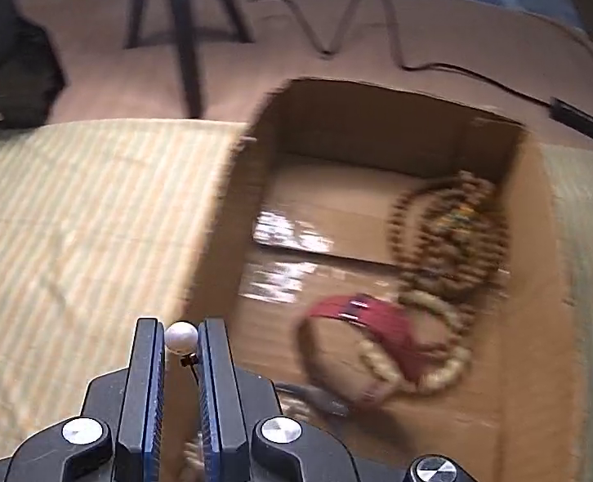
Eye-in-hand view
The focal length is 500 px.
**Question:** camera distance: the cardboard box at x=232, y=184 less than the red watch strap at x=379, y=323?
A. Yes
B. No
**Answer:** B

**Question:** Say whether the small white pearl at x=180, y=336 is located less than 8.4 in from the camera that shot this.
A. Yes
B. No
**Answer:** A

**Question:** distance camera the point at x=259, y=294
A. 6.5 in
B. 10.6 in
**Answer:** B

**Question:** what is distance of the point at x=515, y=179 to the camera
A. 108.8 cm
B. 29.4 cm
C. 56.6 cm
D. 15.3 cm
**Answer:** B

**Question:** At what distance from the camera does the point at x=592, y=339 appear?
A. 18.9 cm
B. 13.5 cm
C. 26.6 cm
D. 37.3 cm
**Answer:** C

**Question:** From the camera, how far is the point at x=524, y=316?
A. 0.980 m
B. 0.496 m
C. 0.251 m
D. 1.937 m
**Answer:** C

